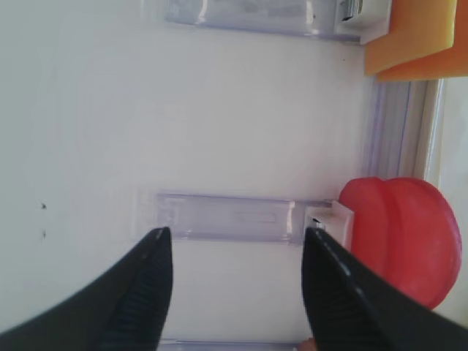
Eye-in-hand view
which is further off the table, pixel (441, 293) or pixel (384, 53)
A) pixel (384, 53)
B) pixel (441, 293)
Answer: B
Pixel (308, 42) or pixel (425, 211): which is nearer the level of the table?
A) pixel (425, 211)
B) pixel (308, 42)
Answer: B
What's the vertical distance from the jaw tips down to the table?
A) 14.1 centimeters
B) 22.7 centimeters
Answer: A
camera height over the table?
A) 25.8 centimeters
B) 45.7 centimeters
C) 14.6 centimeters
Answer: A
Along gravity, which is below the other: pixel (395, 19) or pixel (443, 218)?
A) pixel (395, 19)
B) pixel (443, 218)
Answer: A
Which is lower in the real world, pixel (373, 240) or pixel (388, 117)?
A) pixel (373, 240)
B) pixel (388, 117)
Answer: B
